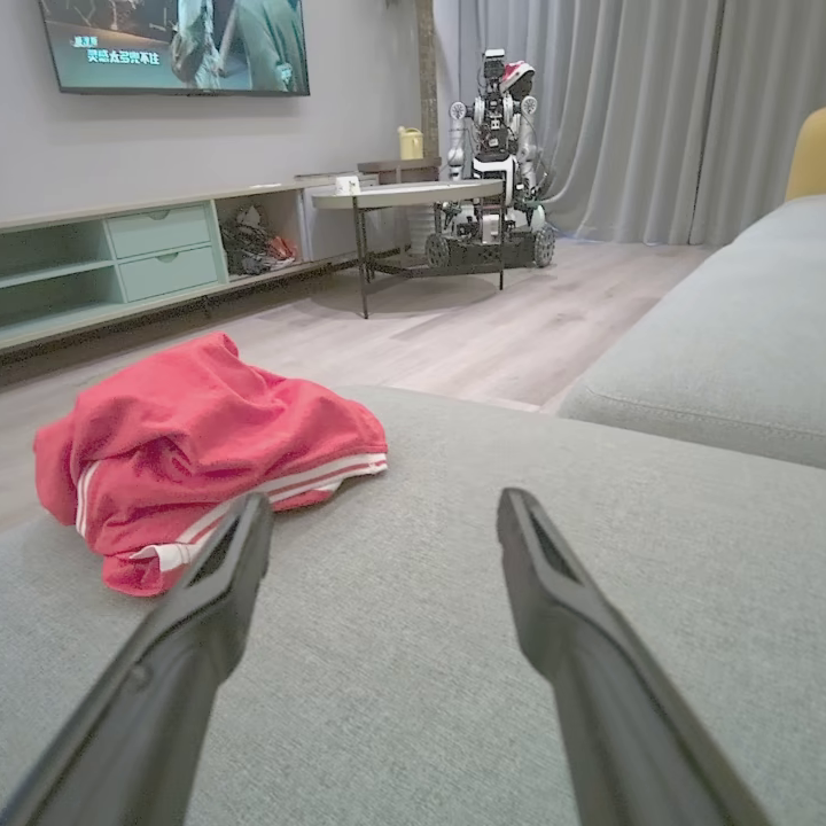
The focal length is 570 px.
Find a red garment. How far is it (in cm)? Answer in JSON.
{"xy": [197, 428], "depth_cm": 32.5}
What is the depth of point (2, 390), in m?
1.87
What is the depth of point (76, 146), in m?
2.06
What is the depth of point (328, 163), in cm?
287.9
